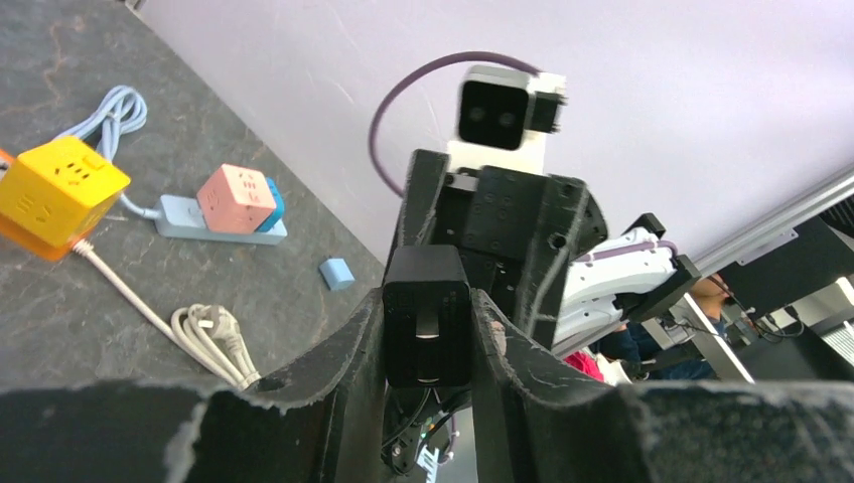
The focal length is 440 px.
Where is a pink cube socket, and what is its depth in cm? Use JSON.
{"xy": [237, 199], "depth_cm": 49.5}
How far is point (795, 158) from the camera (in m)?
0.71
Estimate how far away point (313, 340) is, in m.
0.58
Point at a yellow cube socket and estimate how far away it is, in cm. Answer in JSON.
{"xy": [58, 196], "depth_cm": 34.3}
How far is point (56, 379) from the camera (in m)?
0.34
